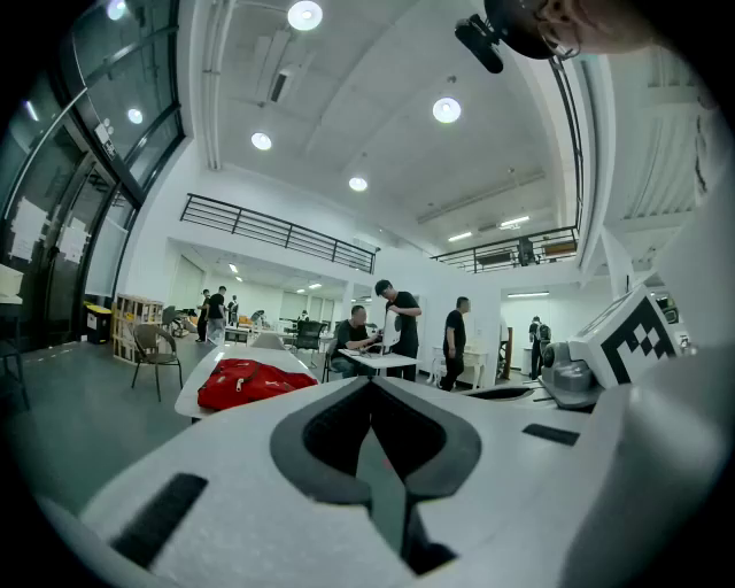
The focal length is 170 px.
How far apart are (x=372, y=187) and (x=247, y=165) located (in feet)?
13.39

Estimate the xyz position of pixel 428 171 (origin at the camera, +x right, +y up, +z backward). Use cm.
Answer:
(187.9, 380.2, -458.8)

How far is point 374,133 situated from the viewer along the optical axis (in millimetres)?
3595

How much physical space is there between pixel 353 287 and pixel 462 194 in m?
5.06

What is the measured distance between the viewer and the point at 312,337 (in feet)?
11.50

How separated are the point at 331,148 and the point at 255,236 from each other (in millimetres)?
3280

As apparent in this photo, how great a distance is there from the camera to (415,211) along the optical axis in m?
6.60

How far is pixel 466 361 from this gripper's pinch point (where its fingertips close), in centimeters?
326.6

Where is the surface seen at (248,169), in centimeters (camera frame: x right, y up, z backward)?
(-348.5, 363.0, -381.2)

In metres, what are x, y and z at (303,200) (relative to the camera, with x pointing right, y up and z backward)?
(-2.078, 3.009, -5.007)

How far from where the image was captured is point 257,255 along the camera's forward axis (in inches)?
160.49

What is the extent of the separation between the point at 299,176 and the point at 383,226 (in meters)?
3.49

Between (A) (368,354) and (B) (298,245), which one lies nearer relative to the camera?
(A) (368,354)

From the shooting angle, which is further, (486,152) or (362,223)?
(362,223)

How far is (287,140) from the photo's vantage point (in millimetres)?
3541

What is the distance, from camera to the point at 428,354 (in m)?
3.60

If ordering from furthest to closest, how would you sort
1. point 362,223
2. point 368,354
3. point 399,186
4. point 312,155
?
point 362,223 → point 399,186 → point 312,155 → point 368,354

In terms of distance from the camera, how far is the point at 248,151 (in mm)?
3370

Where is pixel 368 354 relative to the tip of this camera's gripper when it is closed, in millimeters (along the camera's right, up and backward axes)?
(-12, -593, -1681)

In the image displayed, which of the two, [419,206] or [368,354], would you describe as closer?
[368,354]

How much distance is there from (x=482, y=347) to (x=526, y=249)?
3.24 meters

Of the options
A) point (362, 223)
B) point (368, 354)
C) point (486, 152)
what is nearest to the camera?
point (368, 354)

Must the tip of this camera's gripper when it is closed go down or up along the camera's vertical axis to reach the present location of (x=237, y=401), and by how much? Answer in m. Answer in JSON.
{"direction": "down", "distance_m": 0.296}

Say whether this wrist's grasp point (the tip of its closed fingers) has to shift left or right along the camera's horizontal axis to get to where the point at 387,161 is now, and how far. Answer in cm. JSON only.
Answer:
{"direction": "right", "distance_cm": 56.5}

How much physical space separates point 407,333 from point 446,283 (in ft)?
7.19

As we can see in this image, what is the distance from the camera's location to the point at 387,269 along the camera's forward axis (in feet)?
17.18

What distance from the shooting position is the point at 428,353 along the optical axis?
11.889ft
